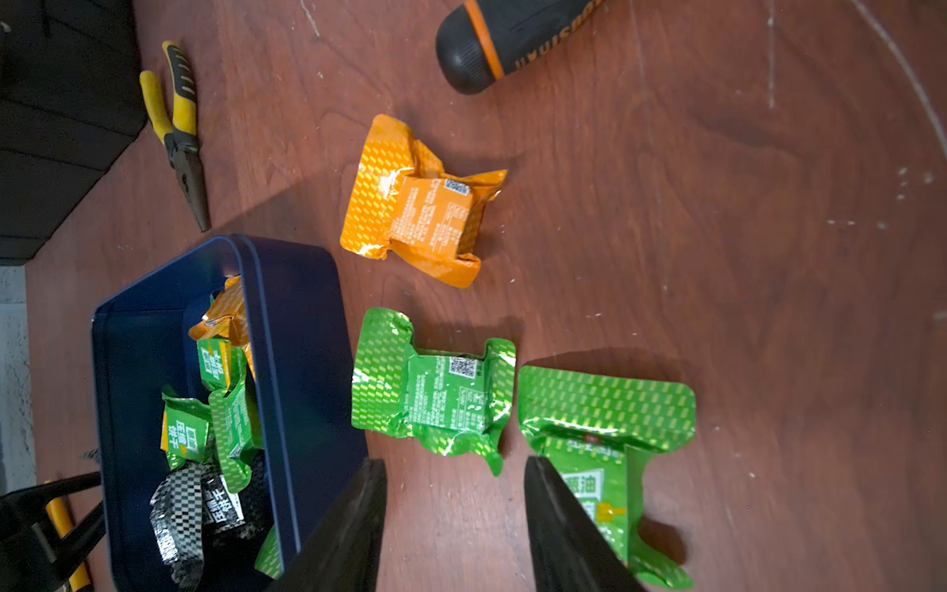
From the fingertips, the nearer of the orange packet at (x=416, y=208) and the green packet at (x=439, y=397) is the green packet.
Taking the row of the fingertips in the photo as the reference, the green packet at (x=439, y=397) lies above it.
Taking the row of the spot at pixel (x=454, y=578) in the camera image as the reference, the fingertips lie above it.
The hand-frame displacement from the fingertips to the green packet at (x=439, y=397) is 0.012 m left, 0.024 m down and 0.057 m forward.
